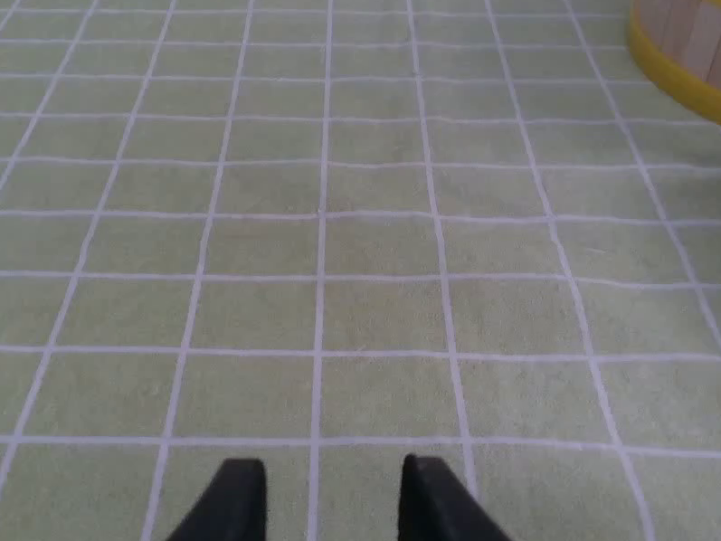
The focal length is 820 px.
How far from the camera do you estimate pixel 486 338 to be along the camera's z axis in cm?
30.2

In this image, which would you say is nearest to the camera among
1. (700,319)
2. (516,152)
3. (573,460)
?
(573,460)

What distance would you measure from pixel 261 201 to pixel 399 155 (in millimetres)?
73

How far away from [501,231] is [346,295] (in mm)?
77

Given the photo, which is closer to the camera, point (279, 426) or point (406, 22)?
point (279, 426)

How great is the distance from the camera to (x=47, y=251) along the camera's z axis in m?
0.331

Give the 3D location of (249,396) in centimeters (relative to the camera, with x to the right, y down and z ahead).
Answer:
(-3.8, 4.3, 27.7)

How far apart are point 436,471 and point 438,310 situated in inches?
8.05

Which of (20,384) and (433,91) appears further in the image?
(433,91)

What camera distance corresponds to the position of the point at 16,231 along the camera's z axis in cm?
34.0

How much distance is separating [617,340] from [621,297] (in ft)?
0.080

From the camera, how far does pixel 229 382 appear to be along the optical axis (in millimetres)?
282

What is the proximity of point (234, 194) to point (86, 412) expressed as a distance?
0.131 m

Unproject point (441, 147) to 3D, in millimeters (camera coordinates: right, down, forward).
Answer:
(39, -59, 399)

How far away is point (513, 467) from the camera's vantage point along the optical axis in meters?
0.259

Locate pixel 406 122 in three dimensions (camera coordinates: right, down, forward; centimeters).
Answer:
(2.3, -7.4, 41.5)

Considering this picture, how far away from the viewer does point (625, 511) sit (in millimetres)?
249

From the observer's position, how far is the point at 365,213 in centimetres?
35.7

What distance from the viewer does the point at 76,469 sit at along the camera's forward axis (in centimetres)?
25.2

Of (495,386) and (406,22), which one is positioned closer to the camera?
(495,386)

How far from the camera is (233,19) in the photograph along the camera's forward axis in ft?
1.640

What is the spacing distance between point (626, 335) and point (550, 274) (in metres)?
0.039

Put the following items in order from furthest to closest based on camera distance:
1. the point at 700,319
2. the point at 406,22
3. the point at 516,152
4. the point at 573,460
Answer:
the point at 406,22 → the point at 516,152 → the point at 700,319 → the point at 573,460
